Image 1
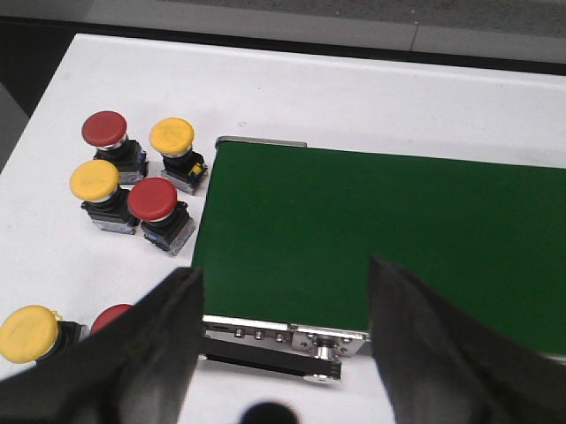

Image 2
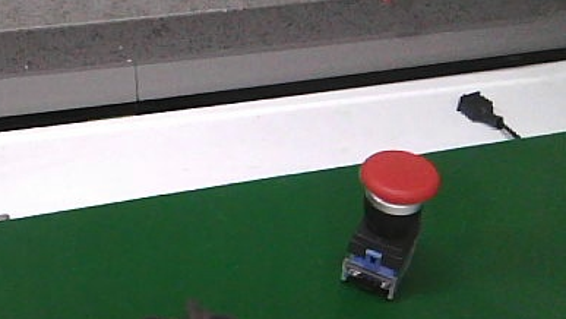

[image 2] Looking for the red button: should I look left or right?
right

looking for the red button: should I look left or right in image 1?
left

